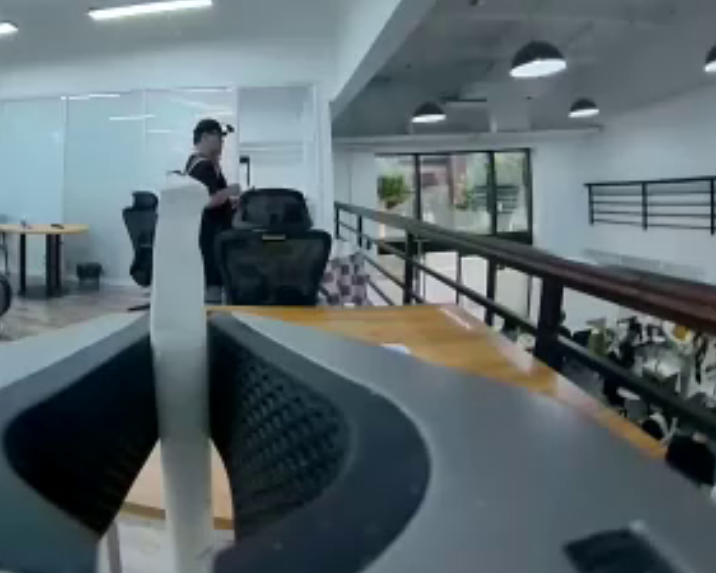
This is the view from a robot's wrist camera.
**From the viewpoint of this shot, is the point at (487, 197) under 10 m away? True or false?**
True

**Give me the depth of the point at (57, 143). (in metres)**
3.4

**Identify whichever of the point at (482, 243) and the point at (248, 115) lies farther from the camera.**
point at (248, 115)

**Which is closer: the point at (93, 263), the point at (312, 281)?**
point at (312, 281)

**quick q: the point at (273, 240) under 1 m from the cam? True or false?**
False

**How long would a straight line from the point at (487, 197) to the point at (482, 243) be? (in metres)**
6.5

